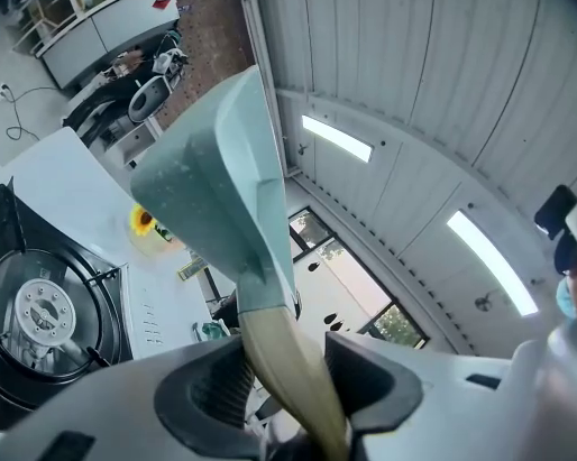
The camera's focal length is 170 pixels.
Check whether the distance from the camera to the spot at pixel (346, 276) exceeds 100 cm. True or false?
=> True.
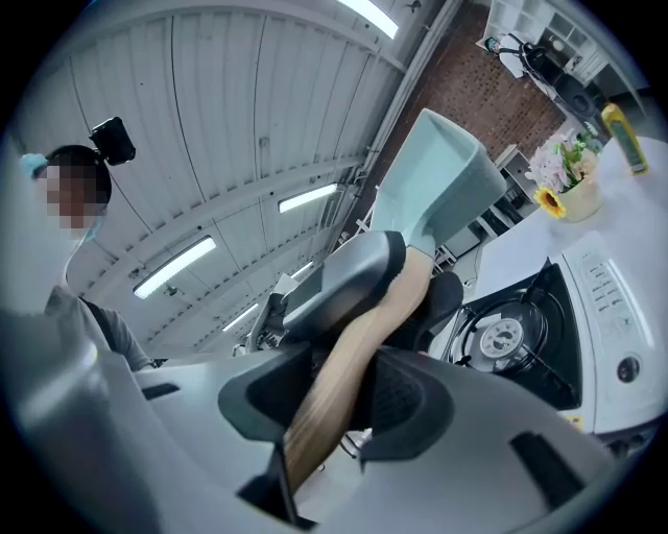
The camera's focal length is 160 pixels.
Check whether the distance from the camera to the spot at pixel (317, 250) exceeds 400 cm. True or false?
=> True.
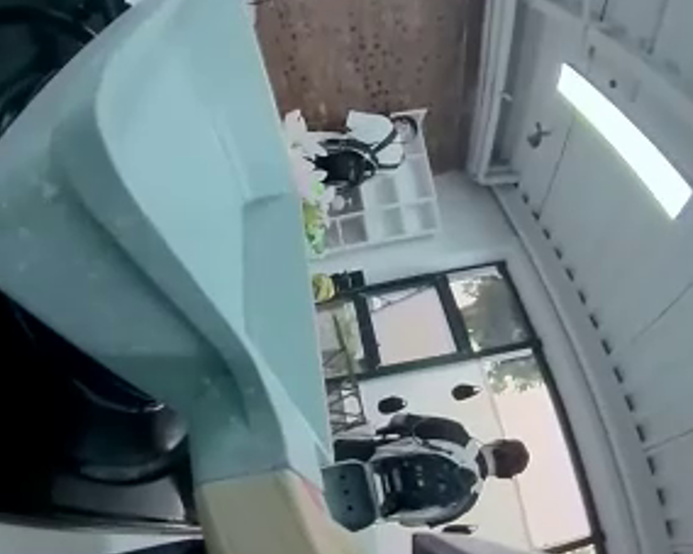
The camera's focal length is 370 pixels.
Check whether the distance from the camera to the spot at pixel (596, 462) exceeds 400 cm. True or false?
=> False.
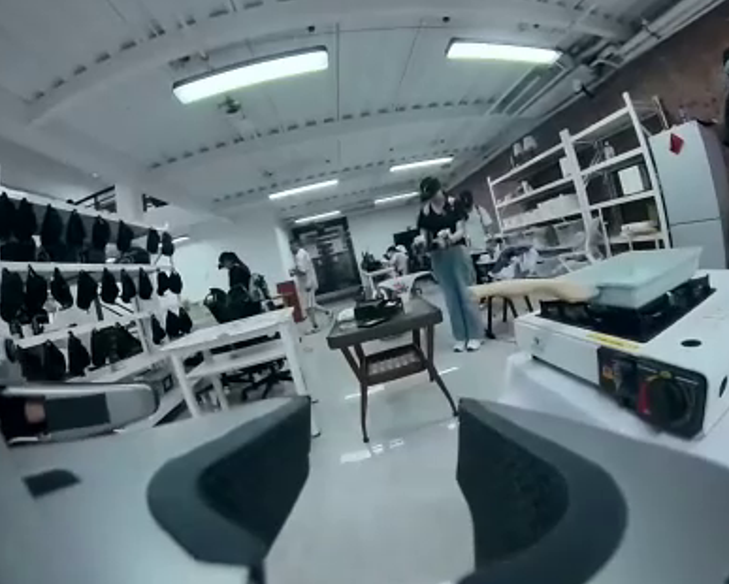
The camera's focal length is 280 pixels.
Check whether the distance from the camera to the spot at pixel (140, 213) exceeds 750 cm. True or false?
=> False.
